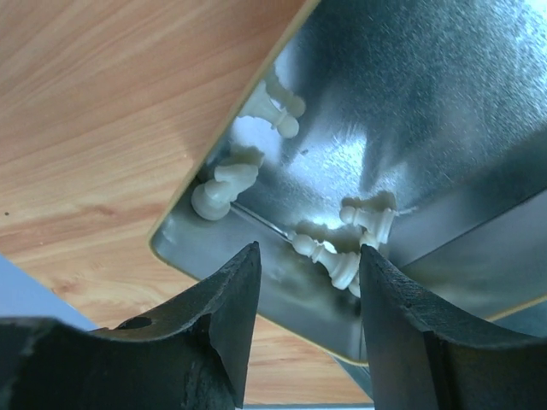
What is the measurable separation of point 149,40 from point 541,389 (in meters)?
0.152

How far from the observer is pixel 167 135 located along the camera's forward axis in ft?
0.555

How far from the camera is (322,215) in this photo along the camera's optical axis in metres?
0.177

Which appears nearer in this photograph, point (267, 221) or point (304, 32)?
point (304, 32)

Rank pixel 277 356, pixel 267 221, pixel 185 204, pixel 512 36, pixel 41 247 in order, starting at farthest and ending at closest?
1. pixel 277 356
2. pixel 41 247
3. pixel 267 221
4. pixel 185 204
5. pixel 512 36

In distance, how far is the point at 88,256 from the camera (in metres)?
0.251

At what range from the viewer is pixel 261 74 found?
129 millimetres

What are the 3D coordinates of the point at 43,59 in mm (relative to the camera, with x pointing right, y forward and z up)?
(-92, 159, 59)

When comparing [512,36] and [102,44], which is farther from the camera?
[102,44]

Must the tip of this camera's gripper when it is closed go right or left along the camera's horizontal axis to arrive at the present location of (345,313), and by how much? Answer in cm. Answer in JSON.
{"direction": "right", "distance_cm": 2.2}

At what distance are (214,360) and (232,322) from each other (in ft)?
0.057

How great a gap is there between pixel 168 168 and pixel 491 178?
0.473ft

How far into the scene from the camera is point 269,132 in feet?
0.504

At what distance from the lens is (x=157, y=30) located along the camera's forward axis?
0.138 metres

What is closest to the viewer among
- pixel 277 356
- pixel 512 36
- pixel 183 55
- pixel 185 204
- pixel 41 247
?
pixel 512 36

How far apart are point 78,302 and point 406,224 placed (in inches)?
10.11

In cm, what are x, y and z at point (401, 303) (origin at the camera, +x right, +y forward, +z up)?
(3.0, 8.5, -2.3)

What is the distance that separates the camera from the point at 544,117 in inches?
4.77

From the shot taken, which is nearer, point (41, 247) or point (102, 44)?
point (102, 44)

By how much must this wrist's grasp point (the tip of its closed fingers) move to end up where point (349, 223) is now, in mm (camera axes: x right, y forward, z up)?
(21, 22, 10)

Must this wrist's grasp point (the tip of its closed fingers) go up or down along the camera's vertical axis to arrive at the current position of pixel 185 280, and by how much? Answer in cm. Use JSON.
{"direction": "down", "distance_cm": 3.0}

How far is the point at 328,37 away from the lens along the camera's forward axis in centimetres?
12.4

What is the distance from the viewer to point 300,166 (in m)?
0.161

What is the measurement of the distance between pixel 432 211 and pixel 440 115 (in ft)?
0.155

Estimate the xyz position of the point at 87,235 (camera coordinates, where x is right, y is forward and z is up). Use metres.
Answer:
(-0.111, 0.235, -0.018)

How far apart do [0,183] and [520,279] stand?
26.1 cm

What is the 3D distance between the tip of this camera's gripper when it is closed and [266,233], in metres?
0.043
